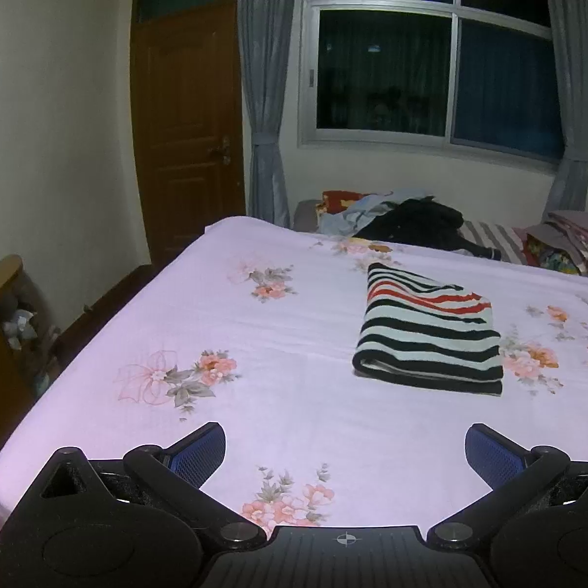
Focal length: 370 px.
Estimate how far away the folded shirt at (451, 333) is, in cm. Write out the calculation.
Real span ~ 21.8 cm
Endpoints: (363, 319), (500, 342)
Span in the image = sqrt((500 - 363)**2 + (342 - 319)**2) = 139 px
Distance from the camera = focal length * real span / span in the image = 370 * 21.8 / 139 = 58.0 cm
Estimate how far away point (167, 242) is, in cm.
223.1
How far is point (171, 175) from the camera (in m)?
1.971
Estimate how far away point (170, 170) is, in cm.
195.0
